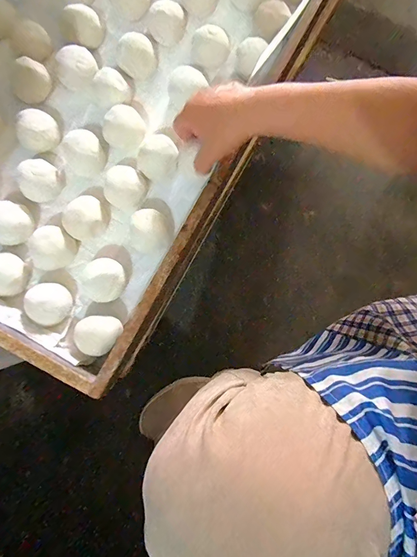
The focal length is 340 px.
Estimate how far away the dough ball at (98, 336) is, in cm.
42.8
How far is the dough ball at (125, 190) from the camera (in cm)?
45.4
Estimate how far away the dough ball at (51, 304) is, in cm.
42.9
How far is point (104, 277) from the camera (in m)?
0.41
